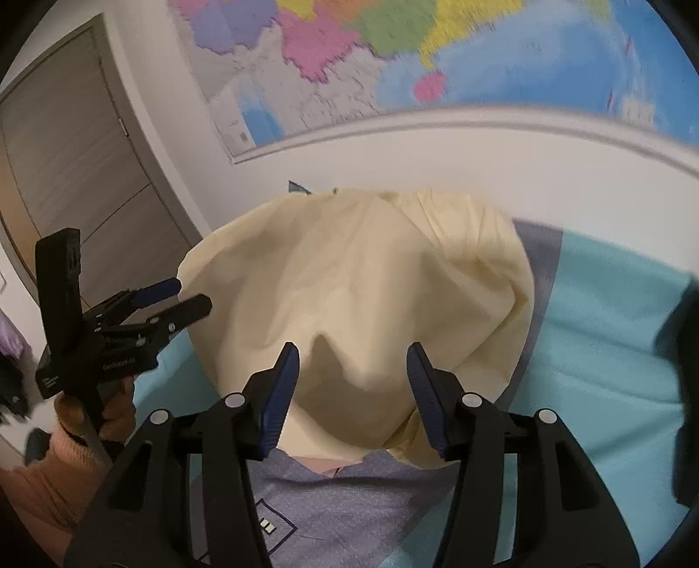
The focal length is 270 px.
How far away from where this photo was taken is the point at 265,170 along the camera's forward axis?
0.465m

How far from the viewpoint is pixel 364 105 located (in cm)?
25.3

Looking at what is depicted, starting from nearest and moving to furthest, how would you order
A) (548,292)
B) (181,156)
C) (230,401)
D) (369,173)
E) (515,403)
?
1. (230,401)
2. (515,403)
3. (548,292)
4. (369,173)
5. (181,156)

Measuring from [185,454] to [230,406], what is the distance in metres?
0.023

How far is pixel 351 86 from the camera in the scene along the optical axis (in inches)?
9.44

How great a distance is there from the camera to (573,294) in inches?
6.50

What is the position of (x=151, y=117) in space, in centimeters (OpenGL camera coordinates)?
(-65.6, 56.4, -56.6)

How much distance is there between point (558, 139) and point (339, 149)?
0.269 meters

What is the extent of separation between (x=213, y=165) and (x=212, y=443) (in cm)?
70.6

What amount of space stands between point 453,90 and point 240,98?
0.343 meters

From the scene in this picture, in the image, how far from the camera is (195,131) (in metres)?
0.494

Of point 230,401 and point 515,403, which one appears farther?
point 515,403

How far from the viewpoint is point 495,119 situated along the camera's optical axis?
0.590ft

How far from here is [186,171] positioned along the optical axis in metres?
0.736

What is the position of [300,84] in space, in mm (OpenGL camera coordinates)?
(-64, 260, -268)

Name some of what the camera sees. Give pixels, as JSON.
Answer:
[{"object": "turquoise bed sheet", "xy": [612, 349]}]

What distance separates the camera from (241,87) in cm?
31.3

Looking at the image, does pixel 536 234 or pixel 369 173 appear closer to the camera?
pixel 536 234
